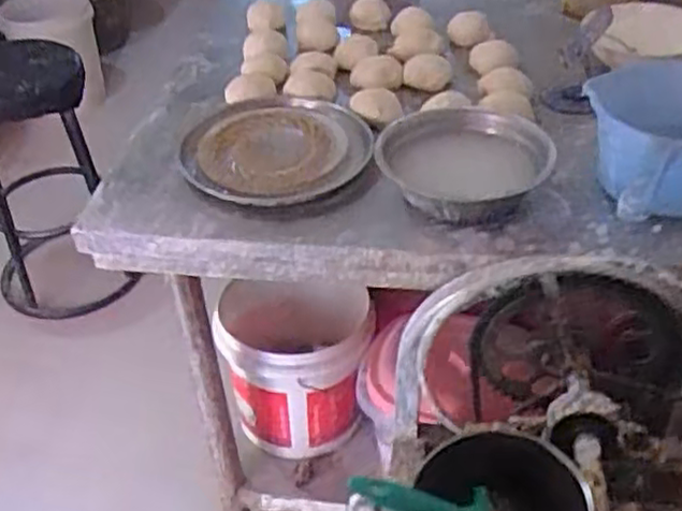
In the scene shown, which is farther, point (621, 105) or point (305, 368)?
point (305, 368)

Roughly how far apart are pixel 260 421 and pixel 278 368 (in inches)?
6.32

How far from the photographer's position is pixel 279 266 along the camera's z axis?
85.5 cm

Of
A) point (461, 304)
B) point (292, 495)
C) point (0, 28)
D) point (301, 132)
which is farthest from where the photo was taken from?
point (0, 28)

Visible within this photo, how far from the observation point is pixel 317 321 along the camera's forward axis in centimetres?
134.1

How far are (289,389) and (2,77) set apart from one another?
0.880 metres

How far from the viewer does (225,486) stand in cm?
126.0

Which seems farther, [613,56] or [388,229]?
[613,56]

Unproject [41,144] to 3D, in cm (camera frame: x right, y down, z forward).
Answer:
(-69.5, -25.8, 175.1)

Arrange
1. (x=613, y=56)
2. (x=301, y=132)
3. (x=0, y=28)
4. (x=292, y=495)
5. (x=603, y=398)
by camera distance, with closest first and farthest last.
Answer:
1. (x=603, y=398)
2. (x=301, y=132)
3. (x=613, y=56)
4. (x=292, y=495)
5. (x=0, y=28)

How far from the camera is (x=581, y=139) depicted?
98.9 centimetres

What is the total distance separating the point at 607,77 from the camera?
0.913m

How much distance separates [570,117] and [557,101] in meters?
0.028

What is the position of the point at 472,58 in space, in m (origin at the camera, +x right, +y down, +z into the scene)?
(0.198, -0.299, 1.176)

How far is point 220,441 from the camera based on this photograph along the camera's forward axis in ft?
3.893

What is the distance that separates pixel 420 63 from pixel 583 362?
53.9cm

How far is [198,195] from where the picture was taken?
0.875 metres

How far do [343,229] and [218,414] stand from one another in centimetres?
42.4

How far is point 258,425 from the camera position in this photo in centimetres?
129.0

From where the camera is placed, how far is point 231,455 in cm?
121.4

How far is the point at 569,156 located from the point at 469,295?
28.7cm

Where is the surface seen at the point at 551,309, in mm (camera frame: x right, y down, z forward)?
(198, 51, 733)
